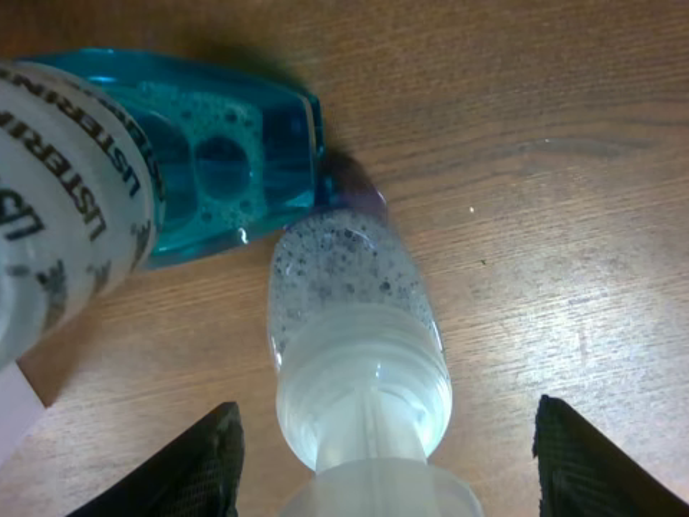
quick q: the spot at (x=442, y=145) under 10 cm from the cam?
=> No
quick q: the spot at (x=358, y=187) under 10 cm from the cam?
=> No
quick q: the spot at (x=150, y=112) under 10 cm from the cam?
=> Yes
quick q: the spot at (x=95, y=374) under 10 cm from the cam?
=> No
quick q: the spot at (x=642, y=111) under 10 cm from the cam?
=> No
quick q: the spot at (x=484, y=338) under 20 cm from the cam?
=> No
